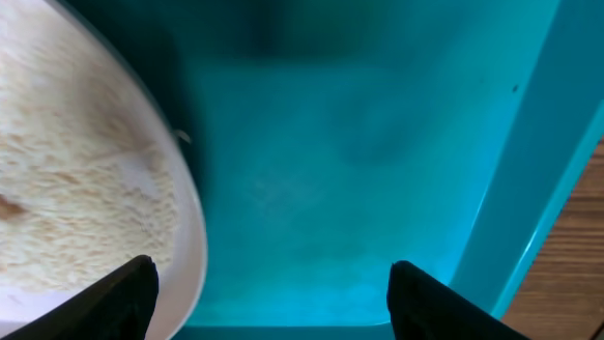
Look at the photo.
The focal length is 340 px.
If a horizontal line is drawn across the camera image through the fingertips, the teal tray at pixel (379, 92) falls above it.
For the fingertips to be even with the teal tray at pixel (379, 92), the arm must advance 1 in.
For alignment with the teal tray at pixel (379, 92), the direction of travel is right.
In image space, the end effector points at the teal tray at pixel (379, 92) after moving up.
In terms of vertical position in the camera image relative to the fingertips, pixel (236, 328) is further down.
